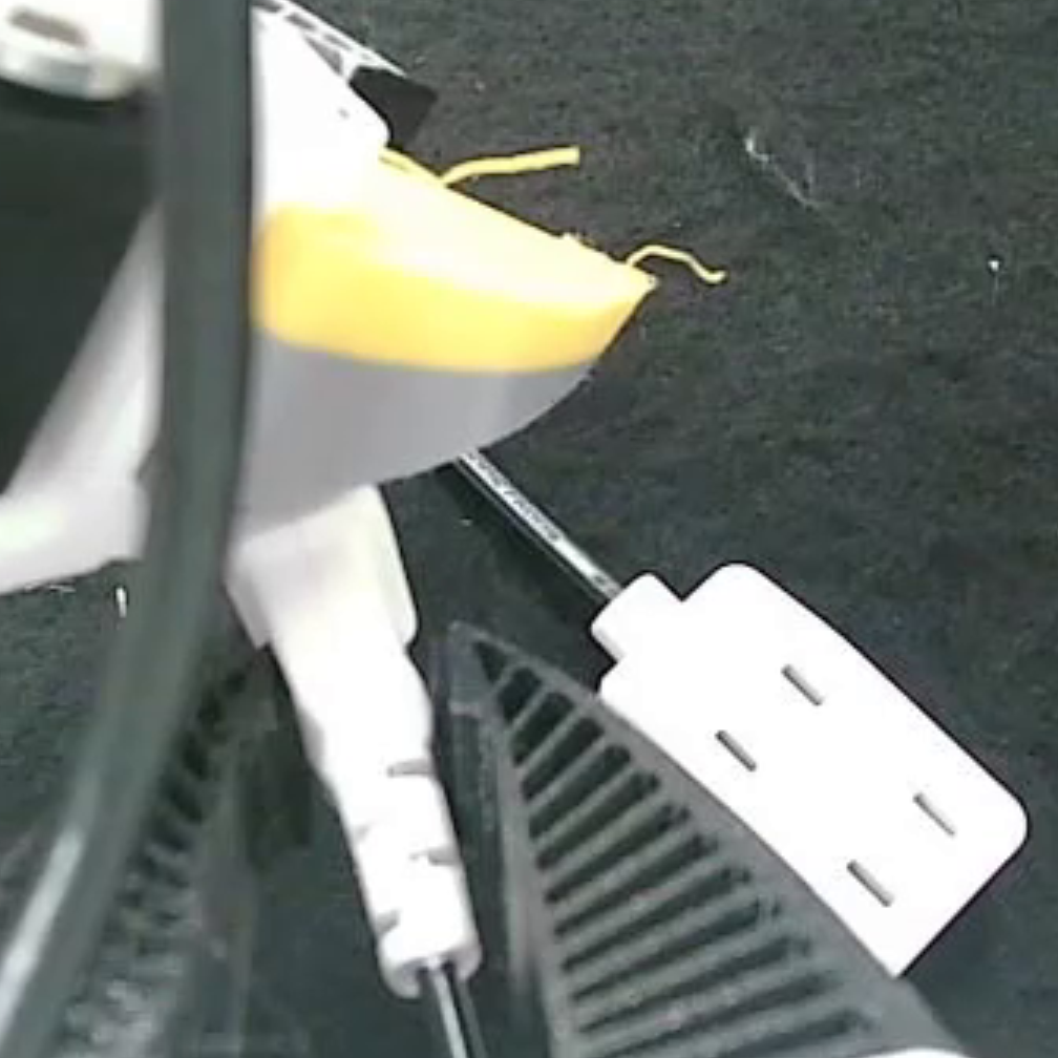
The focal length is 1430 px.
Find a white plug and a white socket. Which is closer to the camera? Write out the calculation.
White plug: at (385, 823), depth ≈ 11.7 cm
White socket: at (836, 757), depth ≈ 17.4 cm
Depths: 11.7 < 17.4
Closer to the camera: white plug
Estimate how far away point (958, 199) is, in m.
0.23
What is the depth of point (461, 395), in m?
0.12
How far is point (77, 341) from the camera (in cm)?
9.9
